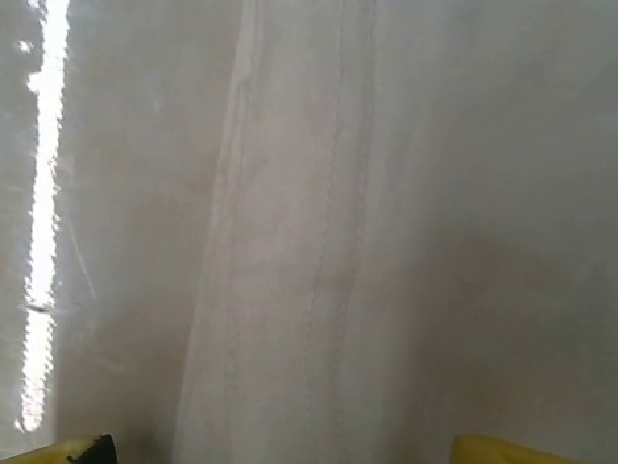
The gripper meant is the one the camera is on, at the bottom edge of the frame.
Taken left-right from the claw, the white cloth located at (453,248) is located 3.2 cm right.
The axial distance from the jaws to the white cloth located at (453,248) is 2.0 cm.
